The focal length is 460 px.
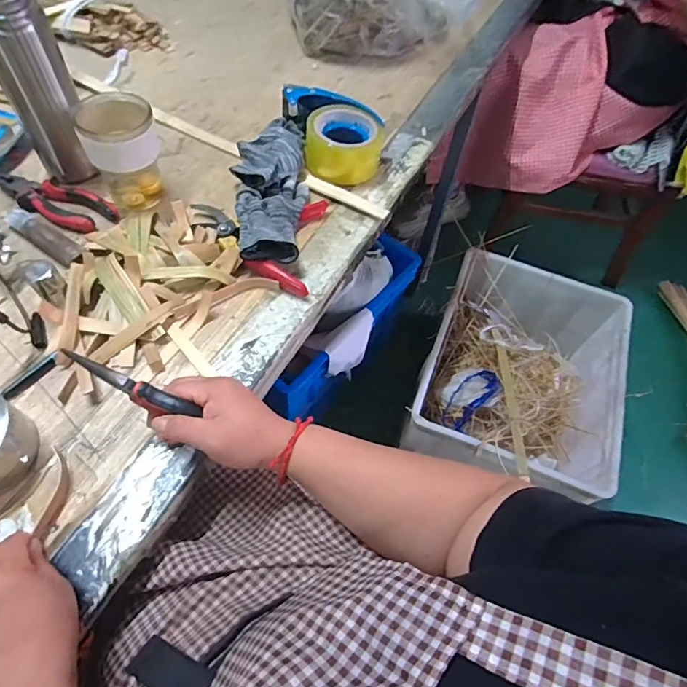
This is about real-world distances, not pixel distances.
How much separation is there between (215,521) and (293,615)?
0.724 ft

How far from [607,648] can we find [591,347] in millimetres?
1143

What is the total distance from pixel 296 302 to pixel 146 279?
171mm

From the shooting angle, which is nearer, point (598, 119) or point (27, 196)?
point (27, 196)

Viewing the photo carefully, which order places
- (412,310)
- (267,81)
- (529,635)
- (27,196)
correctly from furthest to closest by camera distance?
1. (412,310)
2. (267,81)
3. (27,196)
4. (529,635)

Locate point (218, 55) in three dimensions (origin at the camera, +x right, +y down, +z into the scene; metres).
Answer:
(-0.216, -0.485, 0.831)

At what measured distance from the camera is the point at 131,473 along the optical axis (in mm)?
421

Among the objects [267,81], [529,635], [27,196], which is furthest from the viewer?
[267,81]

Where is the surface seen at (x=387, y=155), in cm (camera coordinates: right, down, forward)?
(6.3, -27.4, 71.9)

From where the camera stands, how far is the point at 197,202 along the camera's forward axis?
2.088 feet

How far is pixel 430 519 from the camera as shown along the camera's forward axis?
0.378 m

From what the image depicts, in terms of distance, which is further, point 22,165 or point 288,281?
point 22,165

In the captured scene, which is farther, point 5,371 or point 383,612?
point 5,371

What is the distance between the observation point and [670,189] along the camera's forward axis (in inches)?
47.02

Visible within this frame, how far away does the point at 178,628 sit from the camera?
0.368 meters

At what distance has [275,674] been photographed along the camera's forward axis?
23.1cm

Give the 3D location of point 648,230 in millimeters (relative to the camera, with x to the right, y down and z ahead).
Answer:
(884, -318, 1416)

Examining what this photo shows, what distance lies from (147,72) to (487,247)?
0.802m

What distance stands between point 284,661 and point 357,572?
3.23 inches

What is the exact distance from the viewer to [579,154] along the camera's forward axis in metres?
1.113

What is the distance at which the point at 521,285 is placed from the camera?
1.190 m

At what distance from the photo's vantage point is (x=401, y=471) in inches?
15.50

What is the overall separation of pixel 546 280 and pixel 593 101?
0.386 metres
